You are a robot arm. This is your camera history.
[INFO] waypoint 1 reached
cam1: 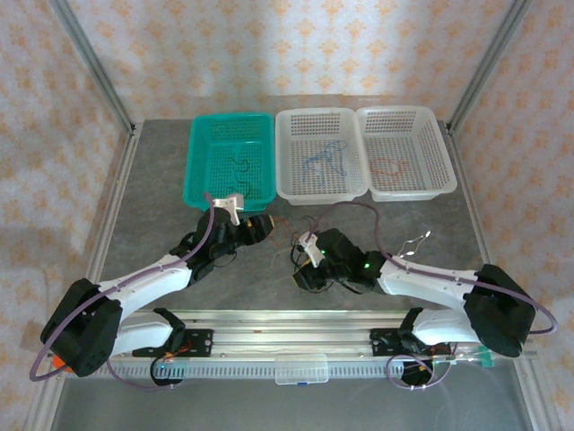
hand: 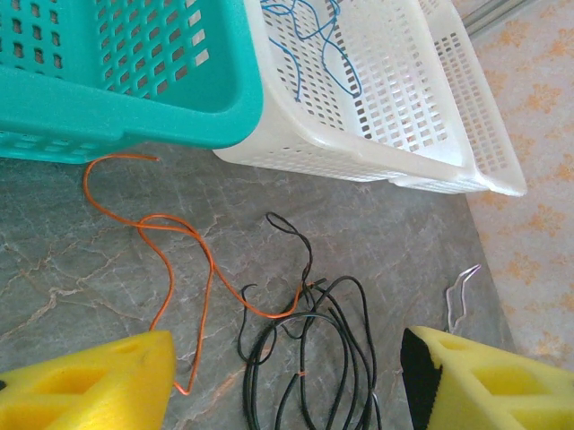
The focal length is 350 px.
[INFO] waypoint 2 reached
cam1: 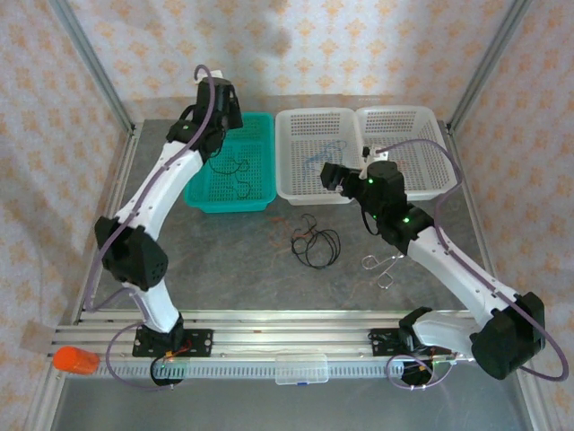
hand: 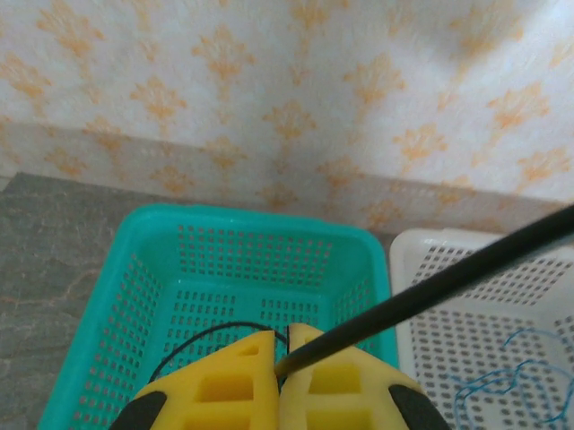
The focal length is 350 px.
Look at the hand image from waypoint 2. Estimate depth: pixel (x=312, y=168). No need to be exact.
43 cm.

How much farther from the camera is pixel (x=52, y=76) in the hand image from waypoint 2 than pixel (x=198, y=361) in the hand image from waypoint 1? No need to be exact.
16 cm.

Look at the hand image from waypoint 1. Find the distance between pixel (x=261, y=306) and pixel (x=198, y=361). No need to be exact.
6 cm.

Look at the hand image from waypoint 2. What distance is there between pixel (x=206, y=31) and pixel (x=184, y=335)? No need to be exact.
31 cm.

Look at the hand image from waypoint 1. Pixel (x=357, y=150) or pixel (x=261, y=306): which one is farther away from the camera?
Pixel (x=261, y=306).

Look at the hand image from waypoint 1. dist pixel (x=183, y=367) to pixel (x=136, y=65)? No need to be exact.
17 cm.

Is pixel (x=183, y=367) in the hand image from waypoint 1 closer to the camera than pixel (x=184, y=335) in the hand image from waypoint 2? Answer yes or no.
Yes.

